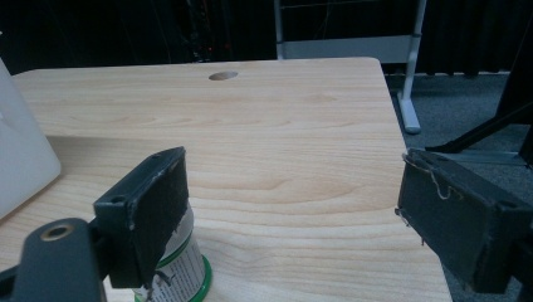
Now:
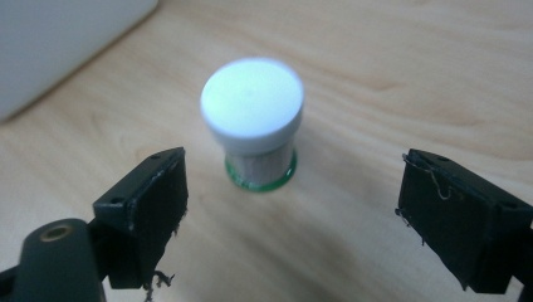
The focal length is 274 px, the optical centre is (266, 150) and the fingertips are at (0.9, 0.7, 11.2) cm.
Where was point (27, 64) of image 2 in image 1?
out of view
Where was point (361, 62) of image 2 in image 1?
[252, 173]
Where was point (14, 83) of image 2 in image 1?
out of view
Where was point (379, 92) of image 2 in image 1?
[272, 190]
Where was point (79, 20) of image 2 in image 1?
out of view
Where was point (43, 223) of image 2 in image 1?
out of view
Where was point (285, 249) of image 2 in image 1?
out of view
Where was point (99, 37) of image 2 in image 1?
out of view
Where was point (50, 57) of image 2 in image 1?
out of view
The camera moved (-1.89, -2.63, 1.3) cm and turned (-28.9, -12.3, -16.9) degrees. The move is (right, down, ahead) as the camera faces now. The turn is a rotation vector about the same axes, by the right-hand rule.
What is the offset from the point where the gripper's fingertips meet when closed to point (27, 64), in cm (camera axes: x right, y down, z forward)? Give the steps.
Match in image 1: out of view, so can't triangulate
Depth ≈ 17.1 cm
Right of the camera ≈ -15.1 cm
Down from the camera ≈ -5.4 cm
From the fingertips = (right, down, depth) − fingertips = (-15.1, -5.4, 17.1) − (0.9, 0.7, 11.2) = (-16.0, -6.1, 5.9) cm
Between the fingers? no
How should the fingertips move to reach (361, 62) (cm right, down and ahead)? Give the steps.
Match in image 1: (252, 173)
Lens distortion: small
With the camera's turn undone = (252, 173) rotated by (28.9, 12.3, 16.9) degrees = (329, 32)
Disparity in x = 329 − 361 = -32 px
Pixels from centre = 329 − 266 = 63 px
Depth = (focal length × move right − pixels from centre × move ahead) / disparity = (274 × (-1.89) − 63 × 1.3) / (-32) = (-517.86 − 81.9) / (-32) = -599.76 / (-32) = 18.7 cm
Right of the camera = (x − centre x) × depth / focal length = (361 − 266) × 18.7 / 274 = 6.5 cm
Down from the camera = (y − centre y) × depth / focal length = (62 − 150) × 18.7 / 274 = -6.0 cm
From the fingertips = (right, down, depth) − fingertips = (6.5, -6.0, 18.7) − (0.9, 0.7, 11.2) = (5.6, -6.7, 7.5) cm
Between the fingers? no
